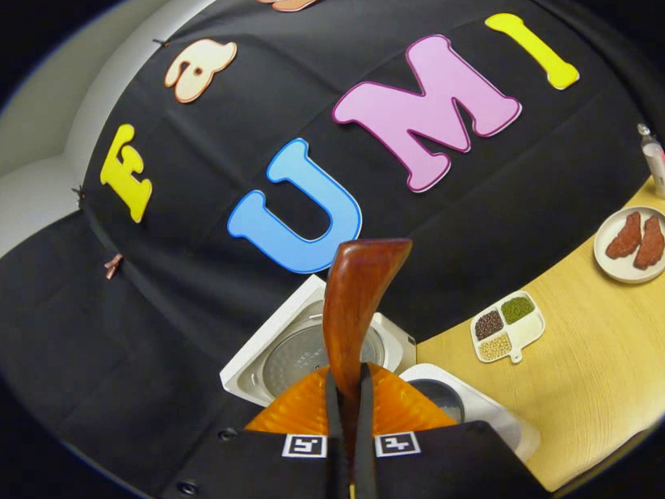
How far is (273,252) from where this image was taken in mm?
647

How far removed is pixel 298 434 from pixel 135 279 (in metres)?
0.865

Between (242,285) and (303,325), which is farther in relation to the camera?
(242,285)

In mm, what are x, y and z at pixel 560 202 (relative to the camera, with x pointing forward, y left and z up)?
(458, -580, 138)

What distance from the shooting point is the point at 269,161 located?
570mm

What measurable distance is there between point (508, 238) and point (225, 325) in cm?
81.9

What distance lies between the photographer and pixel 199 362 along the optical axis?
0.707m

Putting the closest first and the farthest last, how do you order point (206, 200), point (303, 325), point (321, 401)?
point (321, 401) → point (303, 325) → point (206, 200)

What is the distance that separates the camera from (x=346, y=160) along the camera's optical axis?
21.38 inches

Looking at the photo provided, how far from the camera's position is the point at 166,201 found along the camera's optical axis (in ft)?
2.023

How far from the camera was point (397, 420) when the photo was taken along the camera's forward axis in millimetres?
75

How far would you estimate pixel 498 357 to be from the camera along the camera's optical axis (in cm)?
39.8

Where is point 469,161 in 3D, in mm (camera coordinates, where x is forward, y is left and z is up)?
(487, -302, 223)

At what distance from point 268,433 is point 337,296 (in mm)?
66

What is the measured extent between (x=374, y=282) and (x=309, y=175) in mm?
515

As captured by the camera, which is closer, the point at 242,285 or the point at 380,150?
the point at 380,150

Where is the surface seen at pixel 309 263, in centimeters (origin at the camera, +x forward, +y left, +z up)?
(65.0, 5.9, -3.9)

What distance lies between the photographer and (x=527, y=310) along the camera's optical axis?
0.421 meters

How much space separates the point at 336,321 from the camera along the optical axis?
0.341ft

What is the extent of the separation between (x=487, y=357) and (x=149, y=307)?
0.953m

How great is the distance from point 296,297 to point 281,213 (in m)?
0.355

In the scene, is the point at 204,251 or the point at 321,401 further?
the point at 204,251

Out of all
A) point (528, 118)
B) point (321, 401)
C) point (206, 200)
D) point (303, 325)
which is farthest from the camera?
point (206, 200)
